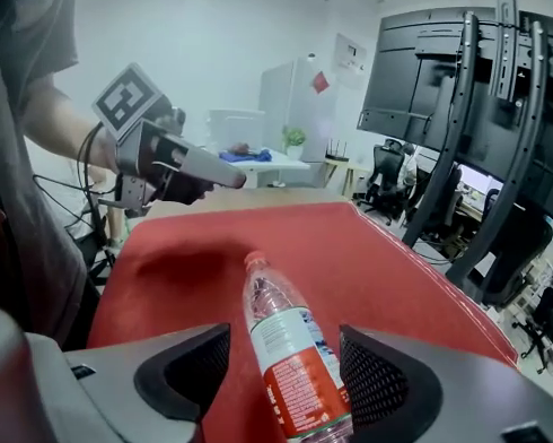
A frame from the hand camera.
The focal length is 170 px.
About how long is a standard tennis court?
A standard tennis court is about 23.8 metres (78 feet) long.
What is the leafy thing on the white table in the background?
A green plant
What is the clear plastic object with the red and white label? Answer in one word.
Bottle
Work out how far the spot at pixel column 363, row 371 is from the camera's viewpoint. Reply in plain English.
From the viewpoint of this photo, the spot at pixel column 363, row 371 is 53 millimetres away.
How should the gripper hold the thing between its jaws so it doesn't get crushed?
Gently, around its middle
